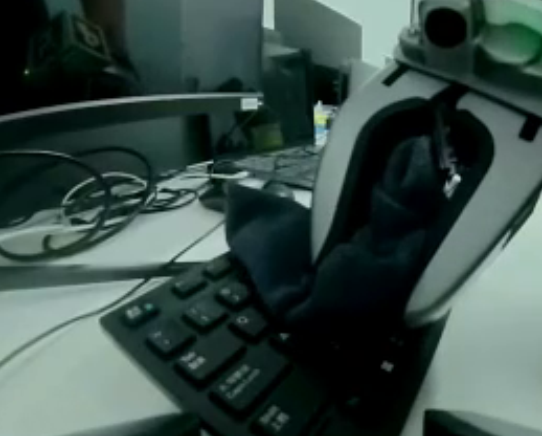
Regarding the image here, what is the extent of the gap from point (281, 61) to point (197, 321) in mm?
585

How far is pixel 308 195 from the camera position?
1.251ft

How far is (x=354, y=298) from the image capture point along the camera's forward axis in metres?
0.108

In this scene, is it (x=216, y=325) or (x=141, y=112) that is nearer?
(x=216, y=325)

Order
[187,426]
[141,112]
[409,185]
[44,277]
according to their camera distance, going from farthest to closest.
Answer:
[141,112]
[44,277]
[409,185]
[187,426]

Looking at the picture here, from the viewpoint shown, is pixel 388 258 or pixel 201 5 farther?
pixel 201 5

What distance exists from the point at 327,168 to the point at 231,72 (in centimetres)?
19.8

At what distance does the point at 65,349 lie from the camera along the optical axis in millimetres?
146

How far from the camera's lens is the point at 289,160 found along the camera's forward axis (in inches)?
21.11

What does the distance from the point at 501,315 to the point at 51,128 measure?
0.299m

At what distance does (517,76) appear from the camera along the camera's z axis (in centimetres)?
10.5

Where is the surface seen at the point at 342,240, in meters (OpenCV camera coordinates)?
(0.030, 0.009, 0.130)

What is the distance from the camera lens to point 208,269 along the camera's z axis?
0.544 ft

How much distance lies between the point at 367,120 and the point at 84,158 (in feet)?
1.161

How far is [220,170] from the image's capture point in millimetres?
438

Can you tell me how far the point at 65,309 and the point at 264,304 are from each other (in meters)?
0.132

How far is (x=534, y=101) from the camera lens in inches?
3.99

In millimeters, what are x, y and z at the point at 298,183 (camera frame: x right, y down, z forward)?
(35, -46, 413)

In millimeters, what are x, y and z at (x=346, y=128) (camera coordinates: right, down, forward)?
(35, -43, 148)

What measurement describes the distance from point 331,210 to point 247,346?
6.7 cm

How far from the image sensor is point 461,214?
0.104 m

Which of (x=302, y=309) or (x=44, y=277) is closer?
(x=302, y=309)

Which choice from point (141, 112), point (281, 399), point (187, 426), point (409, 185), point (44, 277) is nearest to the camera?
point (187, 426)
